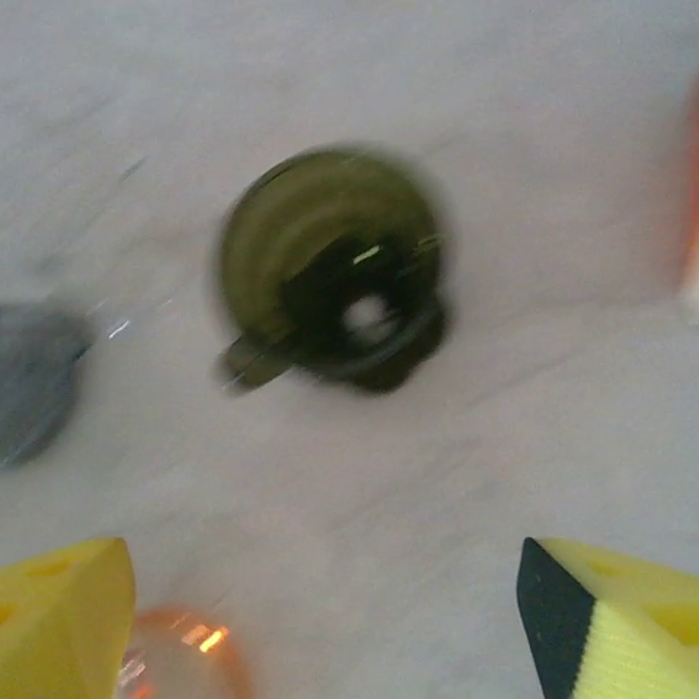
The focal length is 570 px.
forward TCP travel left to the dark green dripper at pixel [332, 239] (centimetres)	22
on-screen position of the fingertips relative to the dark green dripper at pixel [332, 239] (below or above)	below
